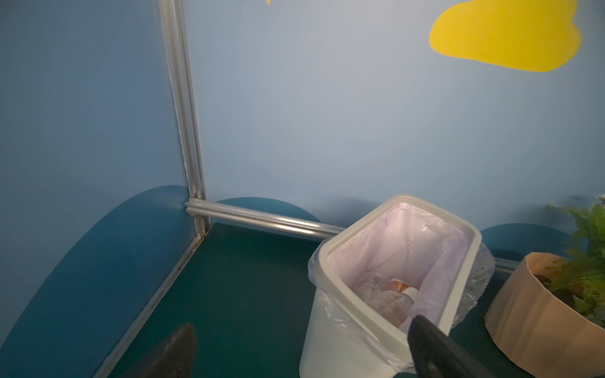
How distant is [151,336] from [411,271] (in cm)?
50.3

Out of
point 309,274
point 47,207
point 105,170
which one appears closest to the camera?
point 309,274

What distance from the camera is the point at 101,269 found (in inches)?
14.02

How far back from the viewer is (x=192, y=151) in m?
0.519

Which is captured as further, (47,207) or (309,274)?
(47,207)

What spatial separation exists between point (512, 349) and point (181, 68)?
0.865m

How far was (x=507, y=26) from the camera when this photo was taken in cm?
35.3

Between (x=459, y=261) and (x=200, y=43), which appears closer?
(x=459, y=261)

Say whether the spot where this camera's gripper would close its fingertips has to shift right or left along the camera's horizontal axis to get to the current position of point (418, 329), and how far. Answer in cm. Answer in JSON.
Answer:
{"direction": "right", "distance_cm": 4.8}

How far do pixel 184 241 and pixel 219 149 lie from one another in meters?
0.258

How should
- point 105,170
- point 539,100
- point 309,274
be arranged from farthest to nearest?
point 539,100 → point 105,170 → point 309,274

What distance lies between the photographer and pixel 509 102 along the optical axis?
40.6cm

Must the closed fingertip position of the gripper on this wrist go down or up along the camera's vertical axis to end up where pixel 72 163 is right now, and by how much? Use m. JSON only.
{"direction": "up", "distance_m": 0.104}

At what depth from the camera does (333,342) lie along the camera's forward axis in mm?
252

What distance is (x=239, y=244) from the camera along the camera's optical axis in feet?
1.942

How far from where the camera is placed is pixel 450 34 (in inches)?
14.43

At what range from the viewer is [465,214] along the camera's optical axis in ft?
1.769

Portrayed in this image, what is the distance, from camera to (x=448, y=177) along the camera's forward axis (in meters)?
0.498

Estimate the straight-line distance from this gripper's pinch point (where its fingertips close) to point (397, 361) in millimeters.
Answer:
154

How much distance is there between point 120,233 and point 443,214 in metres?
0.565

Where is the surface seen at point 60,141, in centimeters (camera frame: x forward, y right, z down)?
(27.4, -30.8, -7.6)

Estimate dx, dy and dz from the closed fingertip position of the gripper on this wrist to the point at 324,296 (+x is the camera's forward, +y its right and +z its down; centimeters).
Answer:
(12.5, 2.7, 3.8)

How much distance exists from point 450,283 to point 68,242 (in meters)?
0.508

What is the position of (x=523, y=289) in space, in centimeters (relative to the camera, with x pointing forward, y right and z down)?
(40.4, 43.1, 15.3)

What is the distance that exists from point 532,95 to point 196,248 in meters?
0.784

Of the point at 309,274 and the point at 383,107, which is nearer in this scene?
the point at 309,274

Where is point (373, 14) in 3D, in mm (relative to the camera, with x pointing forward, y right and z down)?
(365, 130, -306)
